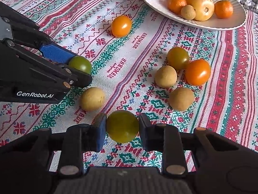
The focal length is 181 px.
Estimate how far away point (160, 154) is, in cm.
15.9
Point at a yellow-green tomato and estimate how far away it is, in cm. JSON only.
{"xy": [122, 126], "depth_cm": 13.3}
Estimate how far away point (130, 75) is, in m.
0.23
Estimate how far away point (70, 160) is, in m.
0.06
